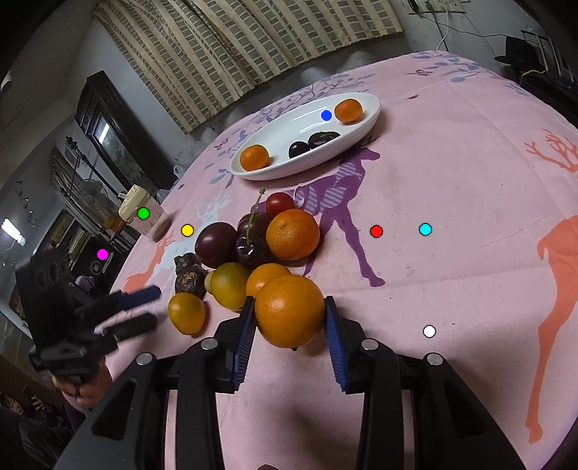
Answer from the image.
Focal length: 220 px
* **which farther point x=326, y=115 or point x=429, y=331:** Point x=326, y=115.
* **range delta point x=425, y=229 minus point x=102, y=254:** -294 cm.
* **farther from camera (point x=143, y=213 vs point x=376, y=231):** Point x=143, y=213.
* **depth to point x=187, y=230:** 36 cm.
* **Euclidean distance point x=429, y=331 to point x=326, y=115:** 38 cm.
